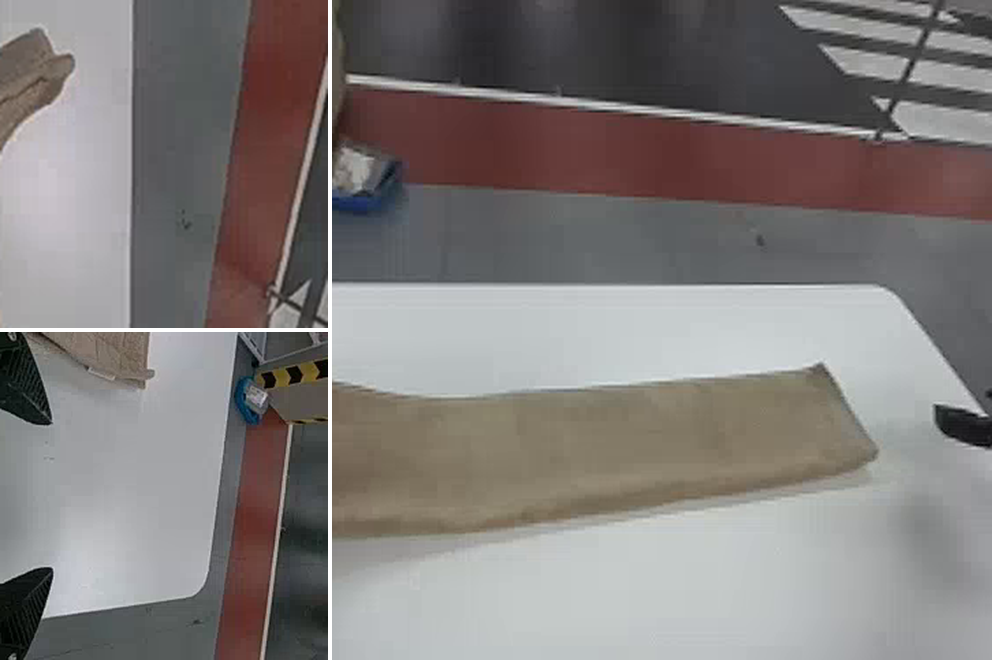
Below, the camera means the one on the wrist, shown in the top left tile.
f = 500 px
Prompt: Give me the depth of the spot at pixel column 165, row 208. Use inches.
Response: Looks like 88.7 inches.

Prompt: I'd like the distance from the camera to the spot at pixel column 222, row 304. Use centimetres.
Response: Maybe 316.1 centimetres.

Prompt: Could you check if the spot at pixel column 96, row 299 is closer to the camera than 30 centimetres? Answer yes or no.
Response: no

